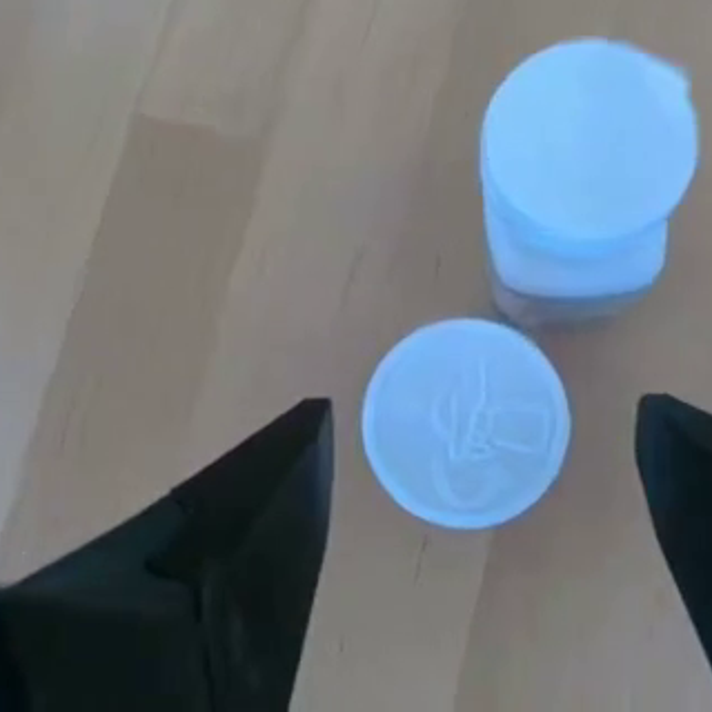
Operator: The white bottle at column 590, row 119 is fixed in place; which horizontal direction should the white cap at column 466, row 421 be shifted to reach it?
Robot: right
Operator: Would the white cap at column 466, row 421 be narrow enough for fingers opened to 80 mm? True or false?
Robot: true
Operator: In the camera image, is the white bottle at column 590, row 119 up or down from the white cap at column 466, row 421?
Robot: up
